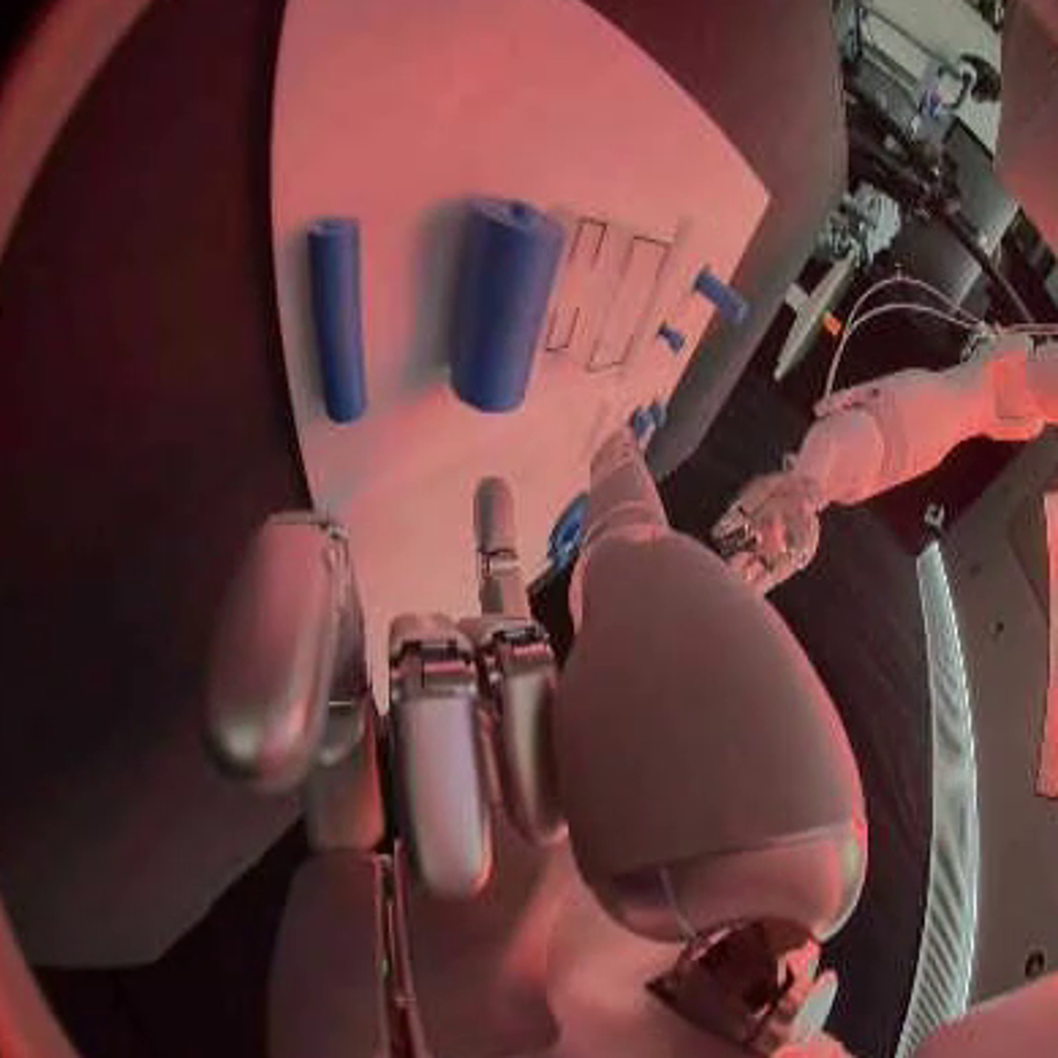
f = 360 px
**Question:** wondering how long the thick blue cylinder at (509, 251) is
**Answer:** 62 millimeters.

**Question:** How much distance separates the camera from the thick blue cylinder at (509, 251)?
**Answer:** 93 millimeters.

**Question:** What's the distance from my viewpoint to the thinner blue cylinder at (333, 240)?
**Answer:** 62 millimeters.

